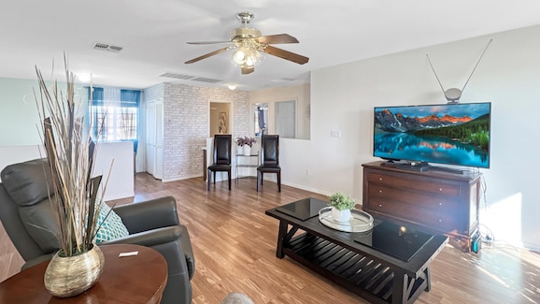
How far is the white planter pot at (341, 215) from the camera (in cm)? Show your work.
Endpoints: (331, 214), (351, 214)
True size ≈ 17.6 cm
Size in the image = 351 − 331 = 20 px
Focal length ≈ 240 px
Distance = focal length × true size / size in the image = 240 × 17.6 / 20 = 211.2 cm
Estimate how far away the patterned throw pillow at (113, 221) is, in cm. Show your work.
Endpoints: (104, 202), (104, 242)
True size ≈ 25.8 cm
Size in the image = 242 − 202 = 40 px
Distance = focal length × true size / size in the image = 240 × 25.8 / 40 = 154.8 cm
